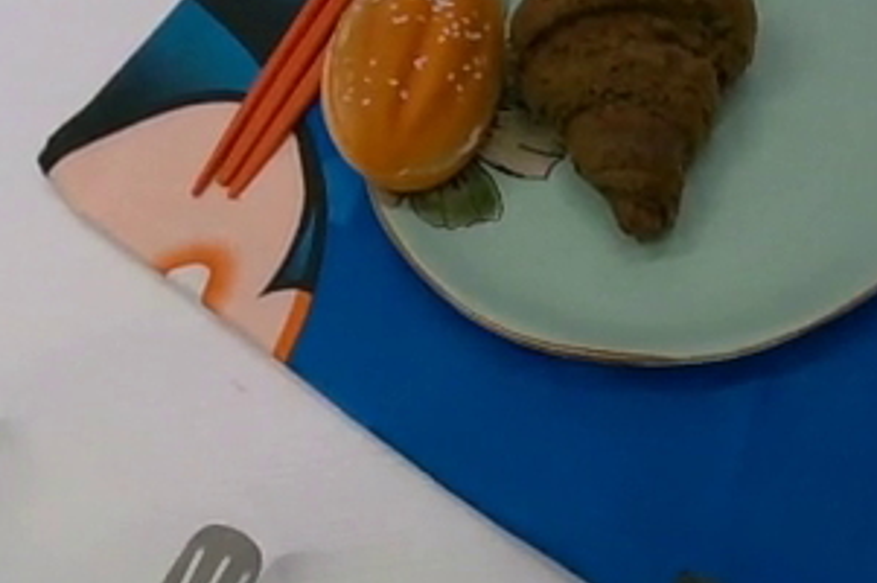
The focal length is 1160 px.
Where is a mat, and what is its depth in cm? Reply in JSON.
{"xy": [831, 514], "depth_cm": 31.0}
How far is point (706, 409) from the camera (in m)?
0.330
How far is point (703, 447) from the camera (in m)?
0.326
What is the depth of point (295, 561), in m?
0.362
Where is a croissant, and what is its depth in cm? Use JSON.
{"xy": [627, 36], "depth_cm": 32.6}
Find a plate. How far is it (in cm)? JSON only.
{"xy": [863, 77], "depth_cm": 34.0}
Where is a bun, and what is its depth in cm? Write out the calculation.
Location: (418, 59)
Opposite edges: (347, 13), (488, 130)
Size in pixels = sqrt((488 - 347)^2 + (130 - 13)^2) = 183 px
Physical size ≈ 5.6 cm
Depth = focal length * physical size / size in pixels = 1160 * 5.6 / 183 = 35.5 cm
